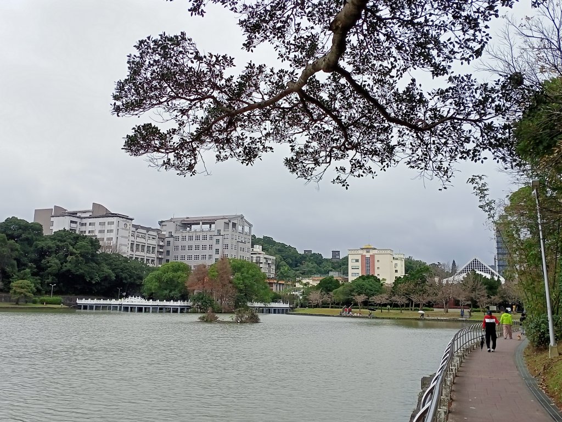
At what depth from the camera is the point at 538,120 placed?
5688mm

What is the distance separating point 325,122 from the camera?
6414 mm

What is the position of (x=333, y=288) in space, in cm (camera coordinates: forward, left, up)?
(6334, -684, -1014)

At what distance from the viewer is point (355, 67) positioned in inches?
243

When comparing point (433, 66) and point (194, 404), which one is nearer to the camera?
point (433, 66)

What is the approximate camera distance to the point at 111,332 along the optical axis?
74.1 ft

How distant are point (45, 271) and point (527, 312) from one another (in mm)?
51472

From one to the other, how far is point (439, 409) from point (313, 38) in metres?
4.57

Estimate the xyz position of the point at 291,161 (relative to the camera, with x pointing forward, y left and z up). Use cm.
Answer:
(660, -15, 68)

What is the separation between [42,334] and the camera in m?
20.0

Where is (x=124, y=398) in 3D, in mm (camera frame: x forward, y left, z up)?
(8750, 2825, -3379)

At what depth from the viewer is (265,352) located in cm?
1628

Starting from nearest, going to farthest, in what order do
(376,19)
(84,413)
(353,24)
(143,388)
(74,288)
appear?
(353,24), (376,19), (84,413), (143,388), (74,288)

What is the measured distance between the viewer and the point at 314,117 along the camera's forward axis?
6348mm

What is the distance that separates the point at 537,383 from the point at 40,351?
524 inches

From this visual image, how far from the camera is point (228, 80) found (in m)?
5.73

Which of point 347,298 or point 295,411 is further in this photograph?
point 347,298

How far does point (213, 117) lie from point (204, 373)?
7.66 meters

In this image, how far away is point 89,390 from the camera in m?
9.27

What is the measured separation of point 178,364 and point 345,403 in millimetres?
5629

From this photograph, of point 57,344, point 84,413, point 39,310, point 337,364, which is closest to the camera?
point 84,413

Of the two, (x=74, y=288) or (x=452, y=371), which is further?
(x=74, y=288)

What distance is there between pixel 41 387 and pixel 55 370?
2.07 m
